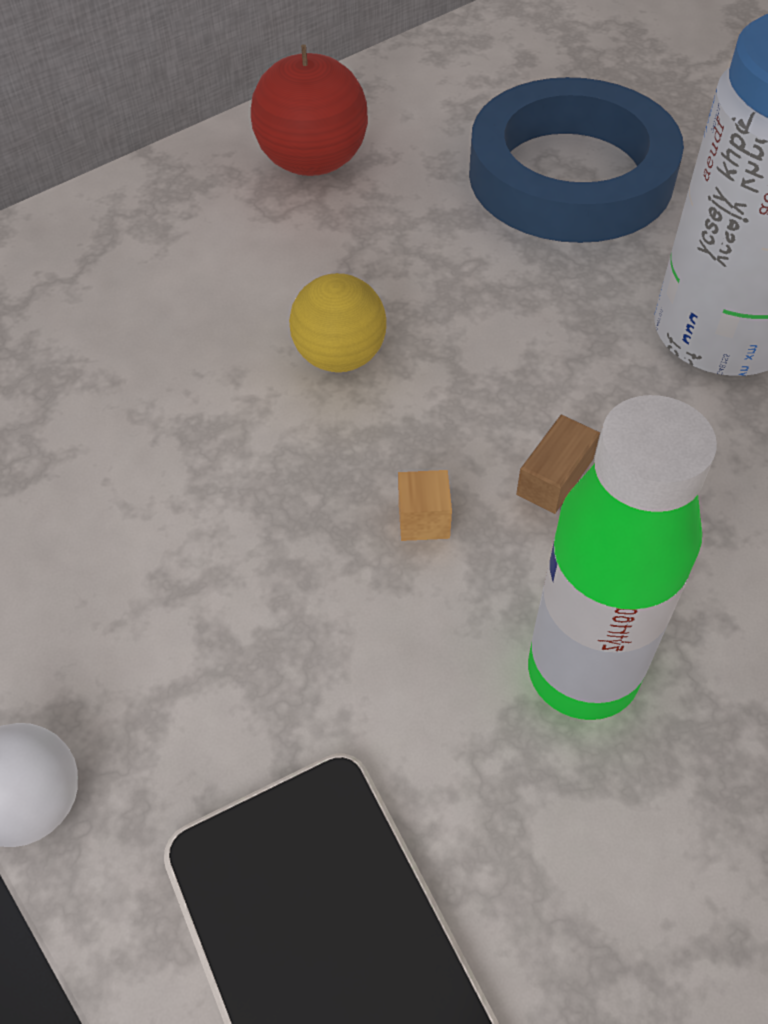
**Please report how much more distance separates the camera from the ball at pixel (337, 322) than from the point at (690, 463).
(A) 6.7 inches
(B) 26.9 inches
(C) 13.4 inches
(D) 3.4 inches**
(A)

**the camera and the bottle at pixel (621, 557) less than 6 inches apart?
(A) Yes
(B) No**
(B)

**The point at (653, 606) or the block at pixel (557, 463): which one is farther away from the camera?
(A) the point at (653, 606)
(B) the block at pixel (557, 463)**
(B)

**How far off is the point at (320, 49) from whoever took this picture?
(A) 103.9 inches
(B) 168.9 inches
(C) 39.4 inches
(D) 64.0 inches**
(C)

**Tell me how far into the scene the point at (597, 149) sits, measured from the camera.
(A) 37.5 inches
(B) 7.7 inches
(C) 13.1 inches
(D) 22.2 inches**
(D)

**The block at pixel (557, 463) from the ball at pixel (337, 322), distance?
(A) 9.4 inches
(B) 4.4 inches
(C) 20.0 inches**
(B)

